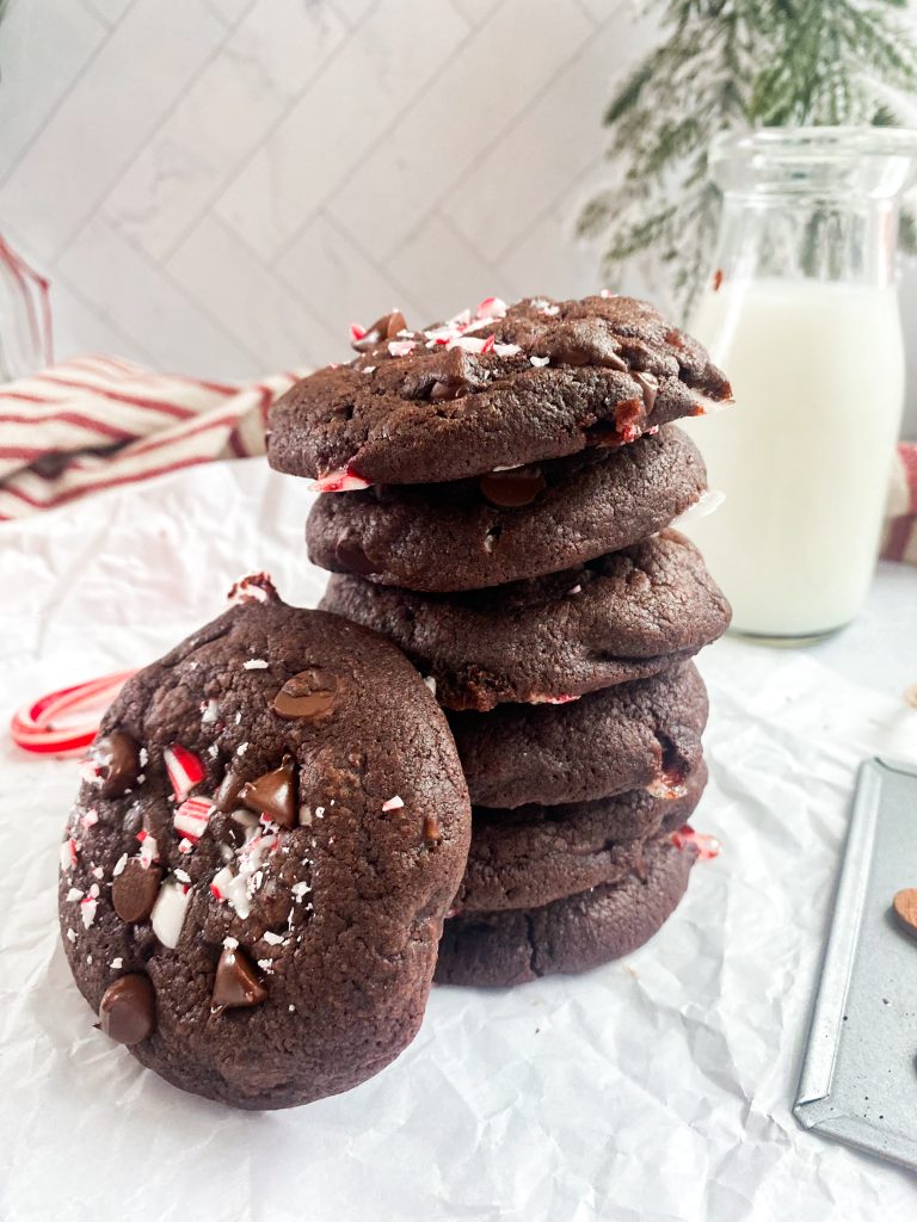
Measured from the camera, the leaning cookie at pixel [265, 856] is 226 mm away.
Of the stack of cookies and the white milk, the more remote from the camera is the white milk.
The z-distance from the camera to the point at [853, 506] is 351 mm.
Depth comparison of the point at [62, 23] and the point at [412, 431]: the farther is the point at [62, 23].
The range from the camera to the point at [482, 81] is 433 mm.
